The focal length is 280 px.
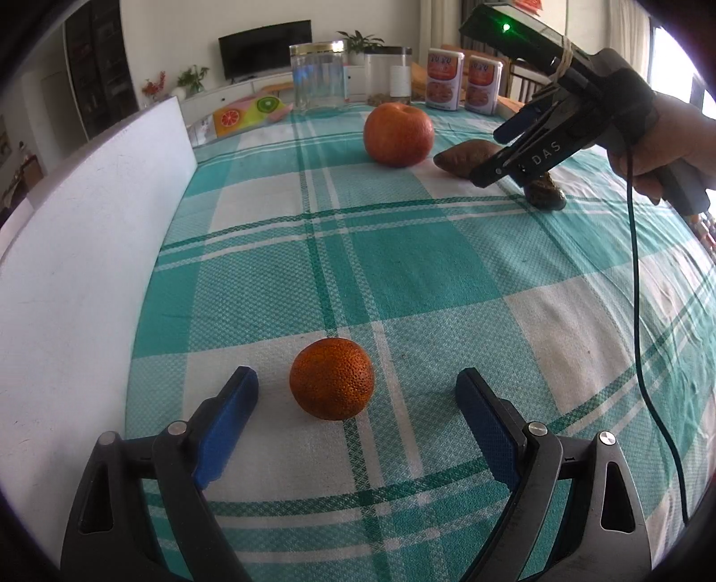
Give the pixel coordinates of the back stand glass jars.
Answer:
(319,76)

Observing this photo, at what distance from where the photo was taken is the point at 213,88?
181.9 cm

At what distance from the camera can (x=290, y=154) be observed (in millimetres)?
268

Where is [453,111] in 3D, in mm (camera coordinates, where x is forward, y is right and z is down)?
(396, 178, -335)

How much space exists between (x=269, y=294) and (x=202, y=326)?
0.141ft

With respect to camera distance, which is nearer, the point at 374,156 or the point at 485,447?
the point at 485,447

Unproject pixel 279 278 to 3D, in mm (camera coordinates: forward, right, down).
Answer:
(156, -43, -10)

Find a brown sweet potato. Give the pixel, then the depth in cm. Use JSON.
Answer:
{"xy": [463, 156], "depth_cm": 20.4}

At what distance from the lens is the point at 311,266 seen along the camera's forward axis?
0.527ft

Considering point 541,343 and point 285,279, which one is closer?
point 541,343

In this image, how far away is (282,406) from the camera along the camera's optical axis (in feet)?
0.362

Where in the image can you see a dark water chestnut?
[547, 194]

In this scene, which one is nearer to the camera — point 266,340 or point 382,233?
point 266,340

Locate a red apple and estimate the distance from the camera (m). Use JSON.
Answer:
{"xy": [397, 133], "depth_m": 0.208}

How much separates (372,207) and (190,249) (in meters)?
0.139

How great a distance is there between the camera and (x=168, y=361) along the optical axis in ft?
0.399

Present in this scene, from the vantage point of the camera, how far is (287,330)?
0.134m

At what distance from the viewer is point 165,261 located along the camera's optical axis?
6.69 inches

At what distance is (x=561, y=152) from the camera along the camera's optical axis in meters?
0.113

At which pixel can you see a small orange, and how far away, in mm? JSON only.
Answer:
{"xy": [331, 385], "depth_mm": 91}

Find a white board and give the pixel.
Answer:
[90, 251]

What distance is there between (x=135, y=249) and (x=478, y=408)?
0.705 feet

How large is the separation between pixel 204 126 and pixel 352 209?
0.316 m
